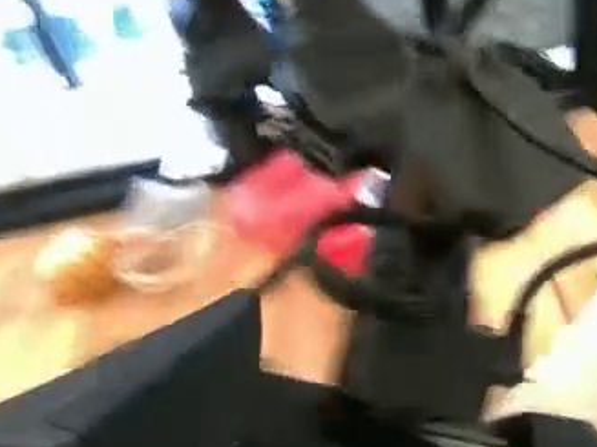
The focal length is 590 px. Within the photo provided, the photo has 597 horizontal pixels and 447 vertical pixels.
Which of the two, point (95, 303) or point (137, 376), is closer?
point (137, 376)

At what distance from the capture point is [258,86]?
55.8cm

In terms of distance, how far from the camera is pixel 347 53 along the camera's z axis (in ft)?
0.940

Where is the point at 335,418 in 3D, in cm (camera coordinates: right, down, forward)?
(1.6, 8.2, 25.0)

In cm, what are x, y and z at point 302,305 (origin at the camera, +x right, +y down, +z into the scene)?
(0.5, 6.5, 47.4)

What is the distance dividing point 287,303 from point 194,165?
24.3cm

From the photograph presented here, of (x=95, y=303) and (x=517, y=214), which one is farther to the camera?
(x=95, y=303)

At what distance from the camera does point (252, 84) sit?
1.808 ft

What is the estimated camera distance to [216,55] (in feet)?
1.739

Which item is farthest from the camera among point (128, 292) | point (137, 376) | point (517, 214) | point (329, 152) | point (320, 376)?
point (128, 292)

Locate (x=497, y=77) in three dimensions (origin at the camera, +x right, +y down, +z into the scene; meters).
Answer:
(0.080, -0.059, 0.229)

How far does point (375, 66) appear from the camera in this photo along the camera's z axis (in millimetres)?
283

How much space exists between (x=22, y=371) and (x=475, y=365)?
404 mm

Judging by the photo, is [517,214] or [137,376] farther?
[517,214]

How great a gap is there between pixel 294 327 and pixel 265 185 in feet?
0.541

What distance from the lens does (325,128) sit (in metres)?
0.292

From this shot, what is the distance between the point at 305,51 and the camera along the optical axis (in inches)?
11.58

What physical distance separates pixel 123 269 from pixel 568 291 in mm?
385

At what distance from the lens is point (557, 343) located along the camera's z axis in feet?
1.191

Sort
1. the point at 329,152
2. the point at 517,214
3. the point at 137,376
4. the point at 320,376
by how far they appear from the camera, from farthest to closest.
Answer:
1. the point at 320,376
2. the point at 329,152
3. the point at 517,214
4. the point at 137,376

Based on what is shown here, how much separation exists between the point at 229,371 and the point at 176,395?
1.6 cm

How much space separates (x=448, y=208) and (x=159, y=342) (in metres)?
0.149

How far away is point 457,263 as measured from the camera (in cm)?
24.1
